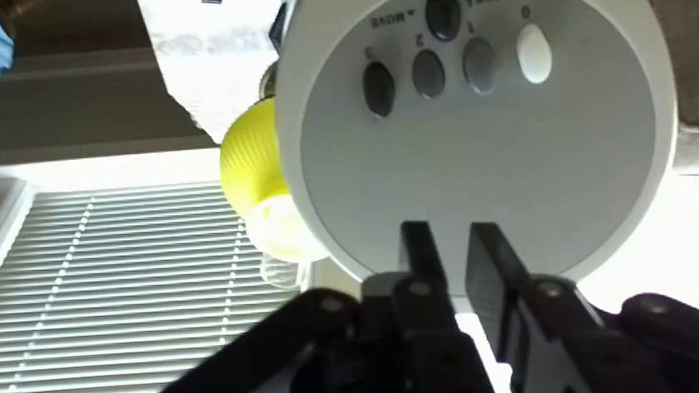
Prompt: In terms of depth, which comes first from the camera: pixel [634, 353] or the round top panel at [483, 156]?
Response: Closer: pixel [634, 353]

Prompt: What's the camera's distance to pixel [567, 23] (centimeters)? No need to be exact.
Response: That's 20 centimeters.

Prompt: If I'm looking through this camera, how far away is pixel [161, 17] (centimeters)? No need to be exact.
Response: Estimated at 97 centimeters.

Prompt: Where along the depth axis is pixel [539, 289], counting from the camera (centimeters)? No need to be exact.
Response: I'd estimate 13 centimeters.

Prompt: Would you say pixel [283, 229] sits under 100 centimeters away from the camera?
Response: Yes

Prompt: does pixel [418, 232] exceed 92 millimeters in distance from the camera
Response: Yes

